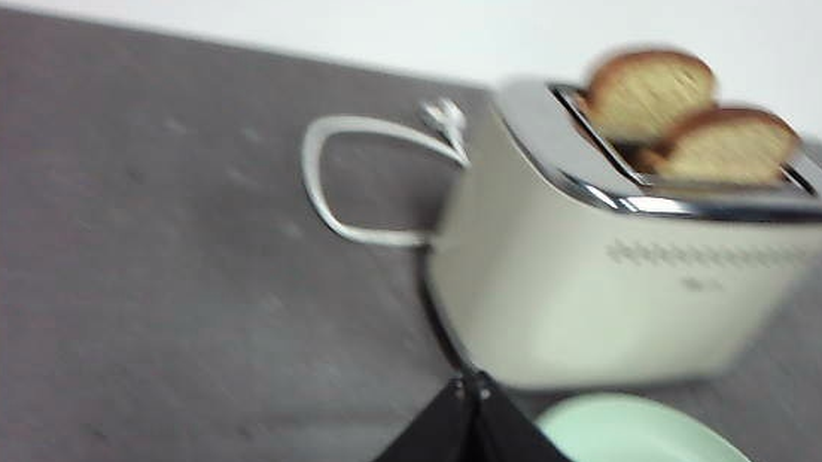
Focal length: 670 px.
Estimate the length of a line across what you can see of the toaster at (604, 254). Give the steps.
True span ≈ 24.7 cm
Endpoints: (445, 209), (777, 303)
Span in the image = √((777 - 445)² + (303 - 209)²) = 345 px
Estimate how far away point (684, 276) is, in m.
0.418
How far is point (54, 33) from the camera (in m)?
0.668
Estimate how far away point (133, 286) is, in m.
0.452
